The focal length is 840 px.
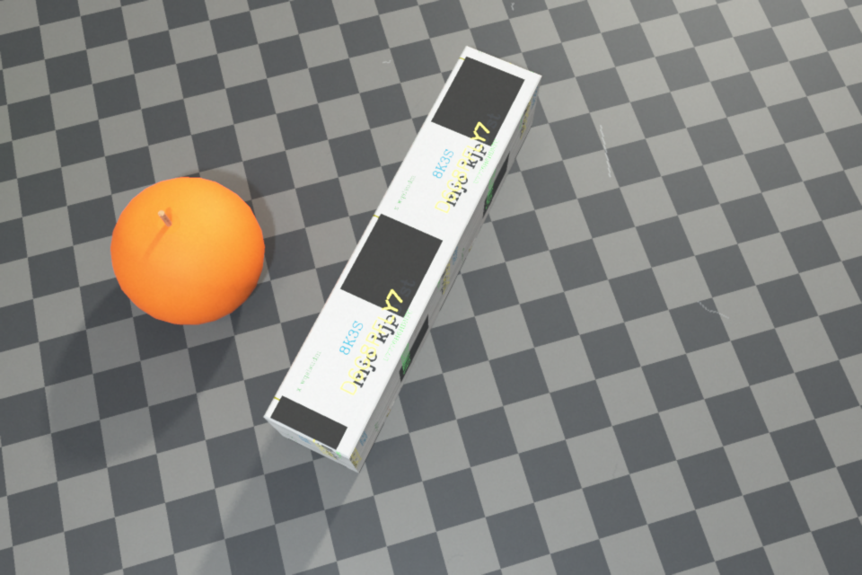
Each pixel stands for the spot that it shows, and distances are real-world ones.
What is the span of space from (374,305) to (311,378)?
3.9 centimetres

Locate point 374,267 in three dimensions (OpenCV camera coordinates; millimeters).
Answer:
(-23, -8, 346)

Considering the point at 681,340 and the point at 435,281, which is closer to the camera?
the point at 435,281

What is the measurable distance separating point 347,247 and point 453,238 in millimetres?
69

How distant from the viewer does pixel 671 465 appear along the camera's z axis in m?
0.363

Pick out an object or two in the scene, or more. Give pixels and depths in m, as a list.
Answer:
- box (406,262): 0.346 m

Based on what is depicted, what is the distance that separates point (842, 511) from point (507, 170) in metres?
0.210

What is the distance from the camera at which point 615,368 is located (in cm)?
37.8

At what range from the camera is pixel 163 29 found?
1.445ft

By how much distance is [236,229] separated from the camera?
1.142ft

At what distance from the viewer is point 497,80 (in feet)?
1.231

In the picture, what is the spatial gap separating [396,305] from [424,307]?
0.011 m

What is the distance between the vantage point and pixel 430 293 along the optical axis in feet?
1.122

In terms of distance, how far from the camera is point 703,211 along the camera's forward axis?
15.87 inches

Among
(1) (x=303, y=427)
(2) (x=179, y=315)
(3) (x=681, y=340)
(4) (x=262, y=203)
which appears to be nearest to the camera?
(1) (x=303, y=427)

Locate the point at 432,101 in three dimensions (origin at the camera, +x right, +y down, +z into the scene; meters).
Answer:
(0.001, -0.094, 0.425)

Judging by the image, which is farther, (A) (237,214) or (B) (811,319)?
(B) (811,319)

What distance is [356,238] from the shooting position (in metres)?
0.400
